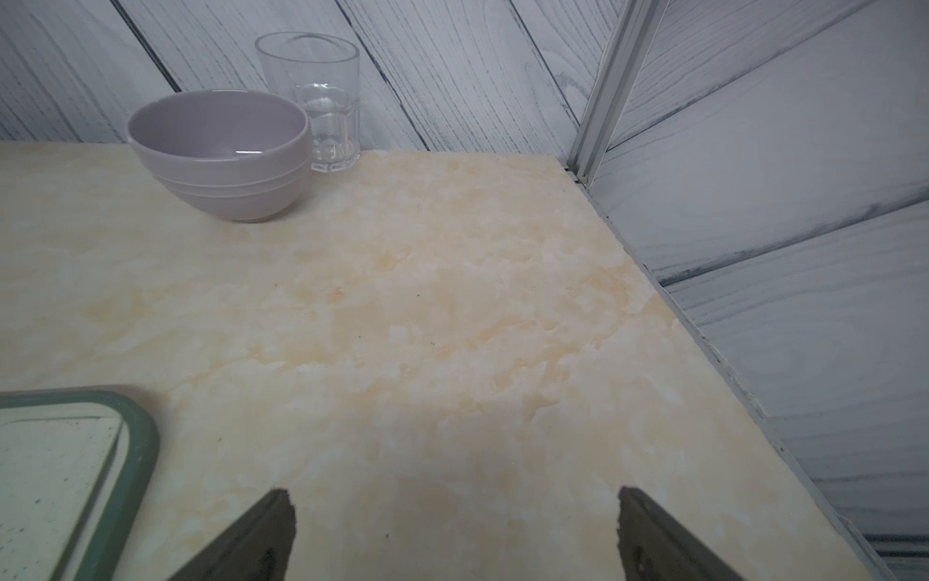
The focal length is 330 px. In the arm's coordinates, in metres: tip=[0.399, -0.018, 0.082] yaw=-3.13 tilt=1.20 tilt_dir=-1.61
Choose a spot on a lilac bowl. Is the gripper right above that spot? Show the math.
Lilac bowl: pixel (224, 144)
Spot straight below the gripper: (440, 534)
Offset right in the image: about -0.218 m
Offset up in the image: about 0.279 m
Image right, in the arm's axes = (cos(yaw), sin(yaw)) = (cos(-3.13), sin(-3.13)) = (-1.000, -0.012)
Image up, in the arm's axes = (-sin(yaw), cos(yaw)) = (0.012, -1.000)
Move = offset right * image right + offset up * image up = -0.218 * (-1.000, -0.012) + 0.279 * (0.012, -1.000) = (0.221, -0.276) m
Goal = tip + move = (0.399, -0.018) + (0.221, -0.276) = (0.620, -0.294) m
Length of the move = sqrt(0.221^2 + (-0.276)^2) = 0.354 m
Lined up (within 0.02 m)? 0.354 >= 0.02, so no
